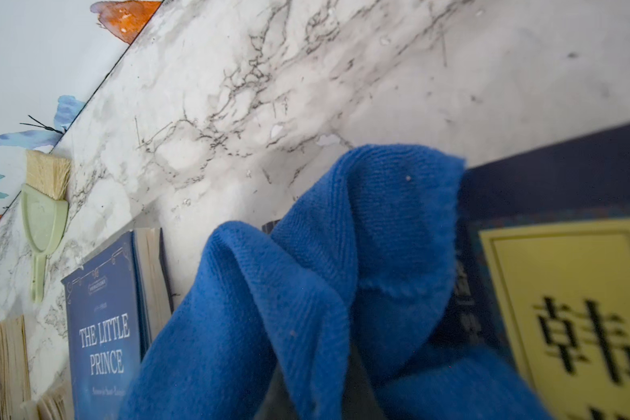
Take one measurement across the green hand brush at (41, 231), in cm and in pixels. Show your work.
Real span ~ 15.7 cm
Endpoints: (38, 302), (46, 154)
Span in the image = sqrt((46 - 38)**2 + (302 - 154)**2) = 148 px
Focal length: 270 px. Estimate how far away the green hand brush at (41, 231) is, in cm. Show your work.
Depth = focal length * real span / span in the image = 270 * 15.7 / 148 = 28.6 cm
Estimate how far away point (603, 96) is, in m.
0.074
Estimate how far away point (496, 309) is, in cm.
7.2
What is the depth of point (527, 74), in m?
0.083
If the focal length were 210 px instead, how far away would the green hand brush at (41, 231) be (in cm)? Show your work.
Depth = focal length * real span / span in the image = 210 * 15.7 / 148 = 22.3 cm
